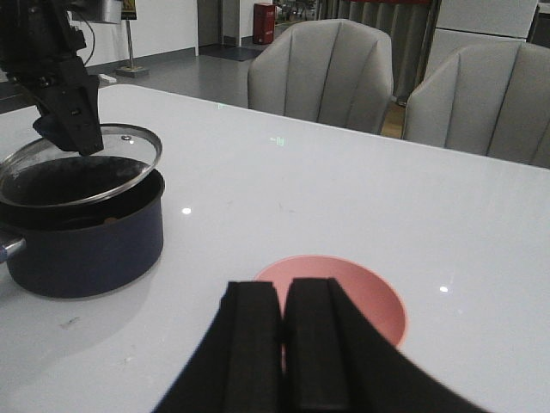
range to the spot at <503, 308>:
451 mm.
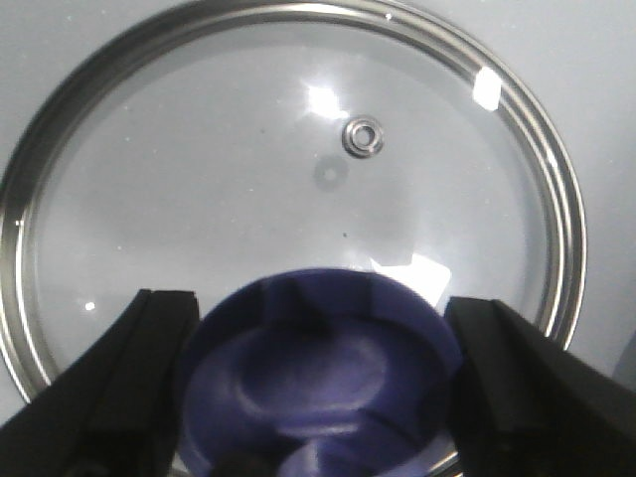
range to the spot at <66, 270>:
149 mm.
